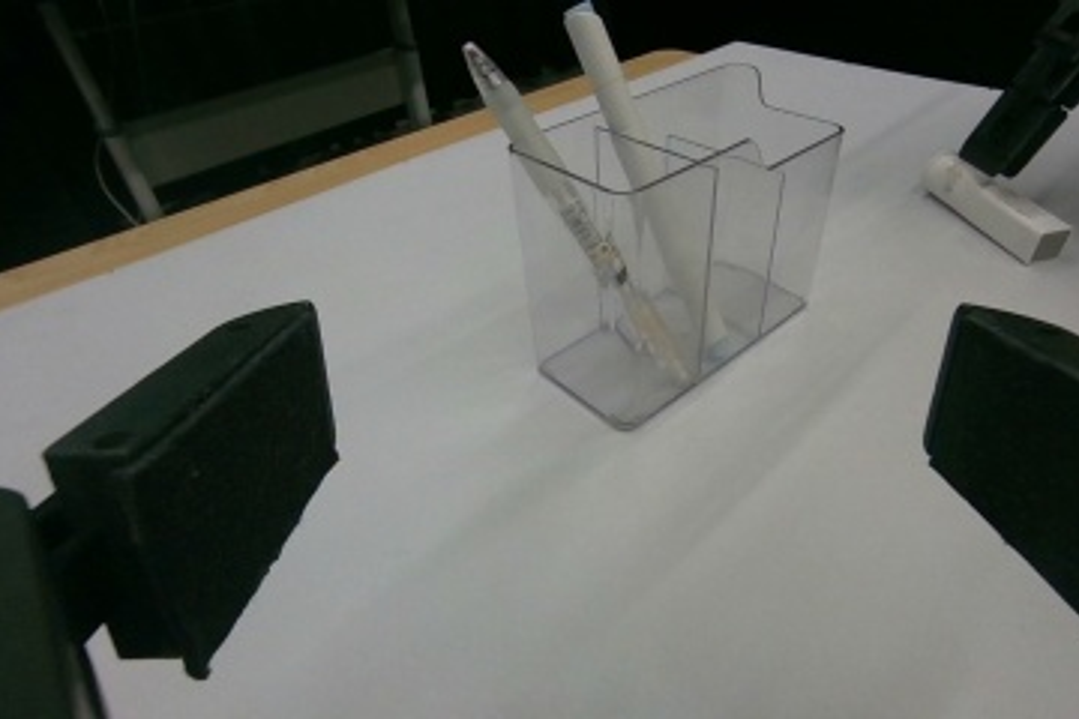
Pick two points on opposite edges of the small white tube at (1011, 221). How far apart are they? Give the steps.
Real size ≈ 8.9 cm
Opposite edges: (926, 168), (1060, 252)
Size in the image = √((1060 − 926)² + (252 − 168)²) = 158 px
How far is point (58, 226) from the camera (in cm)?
148.4
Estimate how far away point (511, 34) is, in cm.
255.2
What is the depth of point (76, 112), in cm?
139.1
